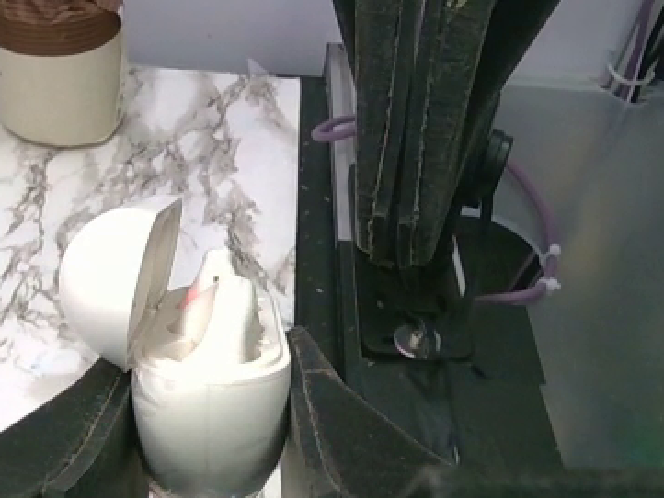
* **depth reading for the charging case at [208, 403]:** 9.6 cm
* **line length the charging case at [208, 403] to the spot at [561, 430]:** 38.4 cm
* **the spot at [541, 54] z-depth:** 75.0 cm
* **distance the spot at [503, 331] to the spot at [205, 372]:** 41.7 cm
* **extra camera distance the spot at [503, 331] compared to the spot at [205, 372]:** 39.4 cm
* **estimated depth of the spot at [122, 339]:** 9.9 cm
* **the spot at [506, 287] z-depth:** 52.7 cm
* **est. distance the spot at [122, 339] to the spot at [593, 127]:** 67.0 cm
